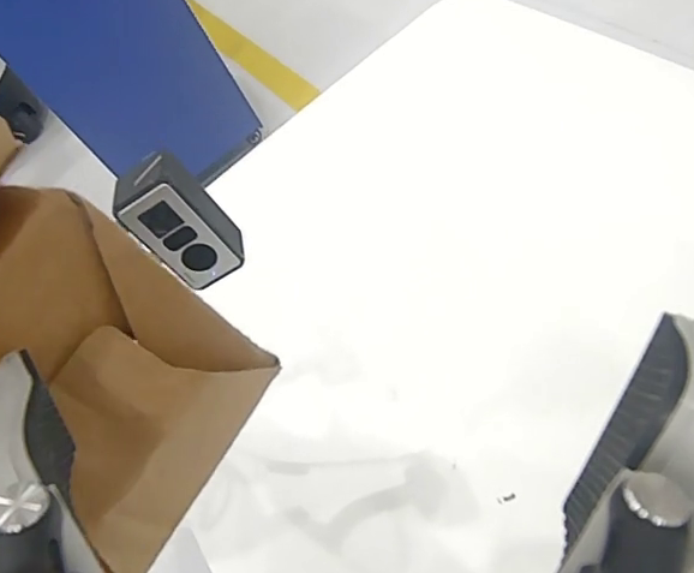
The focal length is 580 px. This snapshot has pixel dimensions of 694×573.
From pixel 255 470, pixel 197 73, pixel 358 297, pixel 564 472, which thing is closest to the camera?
pixel 564 472

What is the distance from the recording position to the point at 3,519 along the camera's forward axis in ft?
0.26

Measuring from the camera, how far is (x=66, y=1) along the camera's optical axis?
3.907ft

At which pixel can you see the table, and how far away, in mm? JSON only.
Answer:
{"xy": [603, 190], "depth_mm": 509}

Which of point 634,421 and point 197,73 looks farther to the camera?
point 197,73

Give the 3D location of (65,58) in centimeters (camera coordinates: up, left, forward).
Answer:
(51.7, 61.9, 125.3)

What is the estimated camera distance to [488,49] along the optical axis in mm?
650

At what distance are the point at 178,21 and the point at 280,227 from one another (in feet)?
3.29

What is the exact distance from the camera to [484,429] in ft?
1.40

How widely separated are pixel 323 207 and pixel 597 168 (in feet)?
0.83

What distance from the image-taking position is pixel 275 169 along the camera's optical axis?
658 millimetres

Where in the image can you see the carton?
(1, 335)

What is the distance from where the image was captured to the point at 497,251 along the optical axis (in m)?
0.51

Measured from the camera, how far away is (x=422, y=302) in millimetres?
503

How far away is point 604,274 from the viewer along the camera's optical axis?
466 mm

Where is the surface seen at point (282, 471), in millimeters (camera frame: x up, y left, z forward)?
(-147, 46, 456)

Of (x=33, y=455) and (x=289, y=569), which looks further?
(x=289, y=569)

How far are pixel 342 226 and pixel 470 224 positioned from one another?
0.12 meters

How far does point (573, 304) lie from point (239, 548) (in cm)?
32.1
